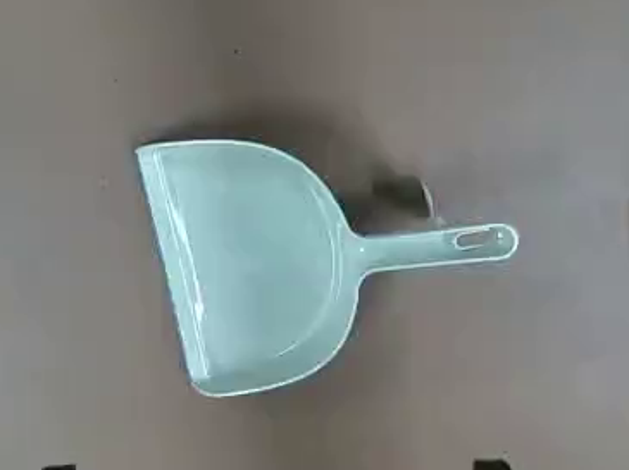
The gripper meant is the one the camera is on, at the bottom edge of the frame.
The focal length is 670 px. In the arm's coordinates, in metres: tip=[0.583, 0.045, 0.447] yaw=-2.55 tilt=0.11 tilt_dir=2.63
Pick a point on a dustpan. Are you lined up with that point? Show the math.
Dustpan: pixel (266, 260)
Spot straight below the gripper: (286, 191)
Gap right in the image ≈ -0.019 m
Gap up in the image ≈ -0.063 m
Image right, in the arm's axes = (cos(yaw), sin(yaw)) = (cos(-2.55), sin(-2.55)) = (-0.830, -0.558)
Image up, in the arm's axes = (-sin(yaw), cos(yaw)) = (0.558, -0.830)
Move = gap right × image right + gap up × image up = -0.019 × (-0.830, -0.558) + (-0.063) × (0.558, -0.830) = (-0.019, 0.063) m
Target = tip + move = (0.583, 0.045) + (-0.019, 0.063) = (0.564, 0.108) m
Distance to move = √((-0.019)² + 0.063²) = 0.066 m
Lined up (within 0.02 m)? 0.066 ≥ 0.02, so no
